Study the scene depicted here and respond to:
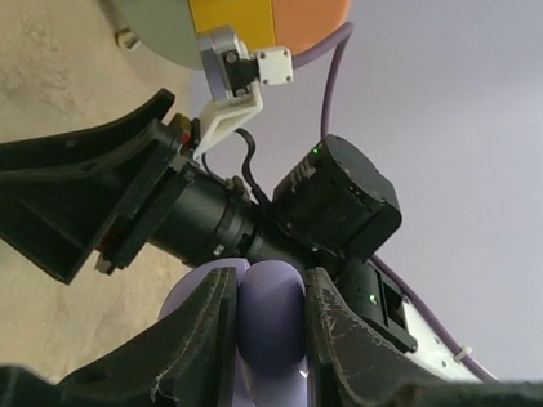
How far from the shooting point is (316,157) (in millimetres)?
293

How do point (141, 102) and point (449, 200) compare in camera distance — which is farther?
point (449, 200)

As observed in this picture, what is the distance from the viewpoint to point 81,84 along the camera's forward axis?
0.475 metres

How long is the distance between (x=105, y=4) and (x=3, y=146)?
0.262 meters

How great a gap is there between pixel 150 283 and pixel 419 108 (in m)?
0.528

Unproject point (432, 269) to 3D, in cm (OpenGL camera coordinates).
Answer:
(27.3, -11.2, -83.9)

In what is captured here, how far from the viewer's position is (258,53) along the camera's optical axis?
270mm

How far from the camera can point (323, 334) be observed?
94 mm

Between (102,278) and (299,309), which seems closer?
(299,309)

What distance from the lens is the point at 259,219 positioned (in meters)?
0.320

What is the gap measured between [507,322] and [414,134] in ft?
1.165

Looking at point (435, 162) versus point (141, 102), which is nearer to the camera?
point (141, 102)

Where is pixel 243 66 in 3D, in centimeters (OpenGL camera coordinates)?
(-1.5, 7.5, -27.4)

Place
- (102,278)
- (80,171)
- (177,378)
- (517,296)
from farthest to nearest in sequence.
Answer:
(517,296) → (102,278) → (80,171) → (177,378)

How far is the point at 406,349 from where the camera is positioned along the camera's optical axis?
0.341 meters

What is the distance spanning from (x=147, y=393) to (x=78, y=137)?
0.942 ft

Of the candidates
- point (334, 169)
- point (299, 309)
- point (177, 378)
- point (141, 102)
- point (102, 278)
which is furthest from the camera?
point (141, 102)

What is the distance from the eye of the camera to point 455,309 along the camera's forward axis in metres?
0.832

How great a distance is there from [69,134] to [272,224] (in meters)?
0.141

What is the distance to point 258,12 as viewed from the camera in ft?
1.604

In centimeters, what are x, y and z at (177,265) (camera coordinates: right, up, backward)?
(-14.4, -9.6, -78.2)

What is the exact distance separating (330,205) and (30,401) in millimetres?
259

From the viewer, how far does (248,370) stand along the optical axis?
0.471 feet
